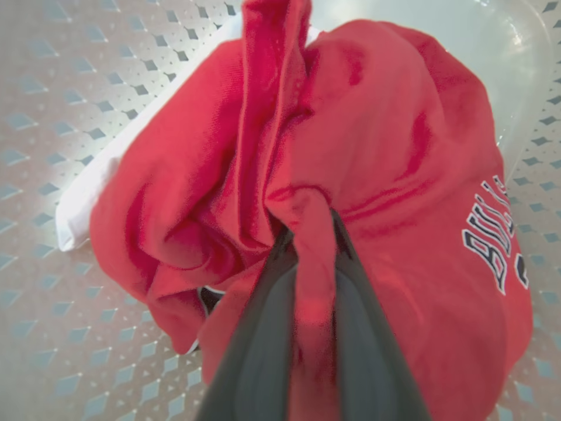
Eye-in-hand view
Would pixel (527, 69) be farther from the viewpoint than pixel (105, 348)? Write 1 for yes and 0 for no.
1
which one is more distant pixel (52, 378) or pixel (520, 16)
Pixel (520, 16)
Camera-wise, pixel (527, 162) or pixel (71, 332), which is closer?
Pixel (71, 332)
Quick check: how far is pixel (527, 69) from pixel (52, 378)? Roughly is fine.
11 in
